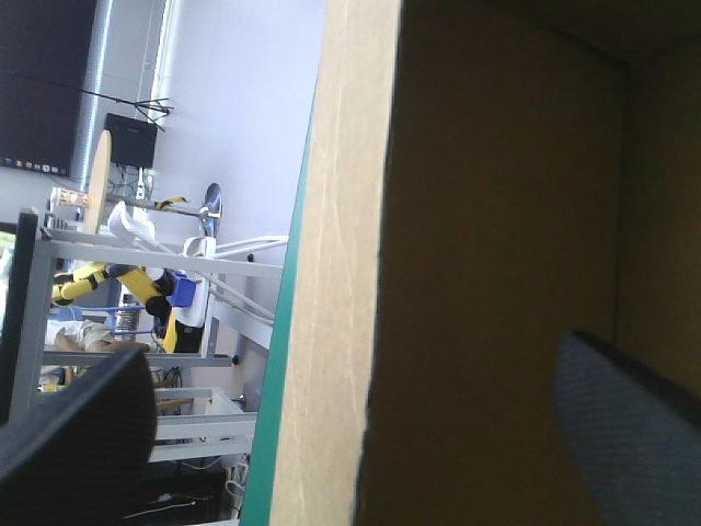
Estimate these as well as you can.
sensor-to-spot at pixel (589, 486) distance ... 0.11 m.
the spot at pixel (170, 22) observed depth ... 4.38 m.
the spot at pixel (134, 106) depth estimate ... 4.32 m.
the spot at pixel (27, 121) distance from the spot at pixel (160, 70) ... 1.04 m.
measured depth of the spot at pixel (160, 70) ... 4.38 m.
lens-to-spot at pixel (116, 411) distance ... 0.10 m.
distance from camera to the spot at pixel (27, 121) ... 3.99 m.
the spot at pixel (76, 92) observed depth ... 4.12 m.
